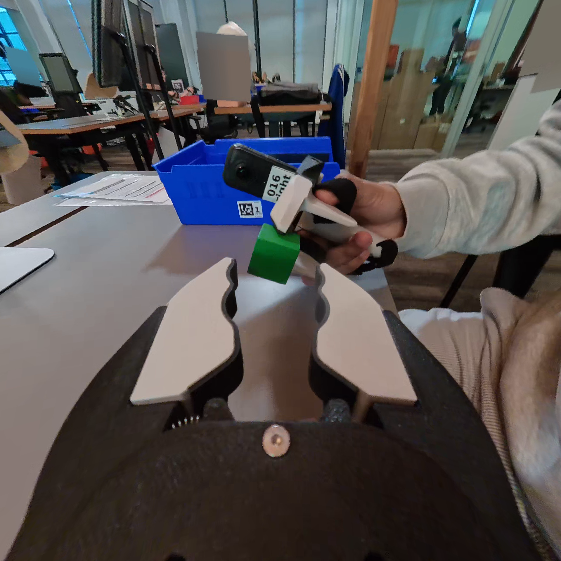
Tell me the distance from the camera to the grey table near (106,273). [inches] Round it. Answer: about 13 inches
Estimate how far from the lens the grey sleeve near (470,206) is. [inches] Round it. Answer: about 10 inches
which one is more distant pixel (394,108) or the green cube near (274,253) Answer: pixel (394,108)
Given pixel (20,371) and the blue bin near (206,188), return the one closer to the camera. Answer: pixel (20,371)
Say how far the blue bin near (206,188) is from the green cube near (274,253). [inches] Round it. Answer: about 12 inches
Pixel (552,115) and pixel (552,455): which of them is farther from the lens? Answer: pixel (552,115)
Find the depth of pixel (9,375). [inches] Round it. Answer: about 8 inches
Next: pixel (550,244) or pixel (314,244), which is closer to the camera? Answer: pixel (314,244)
